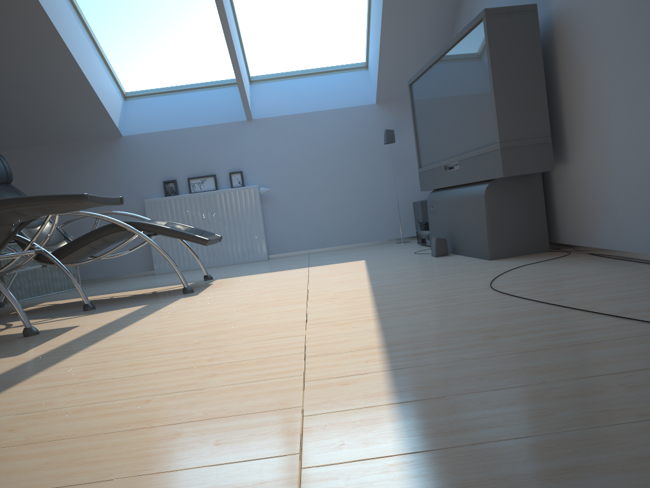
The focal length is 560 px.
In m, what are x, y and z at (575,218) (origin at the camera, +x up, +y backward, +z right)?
(0.15, -3.29, 1.46)

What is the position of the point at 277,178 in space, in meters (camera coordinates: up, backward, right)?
(0.70, -6.04, -0.51)

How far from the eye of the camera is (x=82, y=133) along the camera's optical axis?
5856mm

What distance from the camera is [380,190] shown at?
607cm

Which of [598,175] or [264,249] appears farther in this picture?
[264,249]

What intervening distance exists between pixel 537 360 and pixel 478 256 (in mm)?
2318

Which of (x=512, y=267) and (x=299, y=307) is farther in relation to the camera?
(x=512, y=267)

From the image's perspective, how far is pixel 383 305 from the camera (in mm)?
2407

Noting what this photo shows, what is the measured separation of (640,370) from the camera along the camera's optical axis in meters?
1.23

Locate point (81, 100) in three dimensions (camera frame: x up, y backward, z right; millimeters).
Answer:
(1376, -5412, -2340)

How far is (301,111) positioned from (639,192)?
157 inches

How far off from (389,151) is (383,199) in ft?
1.69

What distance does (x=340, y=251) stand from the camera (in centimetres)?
579

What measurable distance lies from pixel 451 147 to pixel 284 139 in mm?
2421

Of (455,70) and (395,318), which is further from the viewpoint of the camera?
(455,70)

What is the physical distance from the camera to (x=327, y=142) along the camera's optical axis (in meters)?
6.03

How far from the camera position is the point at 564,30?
123 inches

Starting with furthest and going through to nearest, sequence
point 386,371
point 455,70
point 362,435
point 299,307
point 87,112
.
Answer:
1. point 87,112
2. point 455,70
3. point 299,307
4. point 386,371
5. point 362,435

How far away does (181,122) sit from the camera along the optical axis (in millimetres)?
6026

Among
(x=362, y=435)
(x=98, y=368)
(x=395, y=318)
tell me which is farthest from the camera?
(x=395, y=318)

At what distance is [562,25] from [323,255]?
309cm

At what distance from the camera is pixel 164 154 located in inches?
236

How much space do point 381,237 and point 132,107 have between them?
3059mm
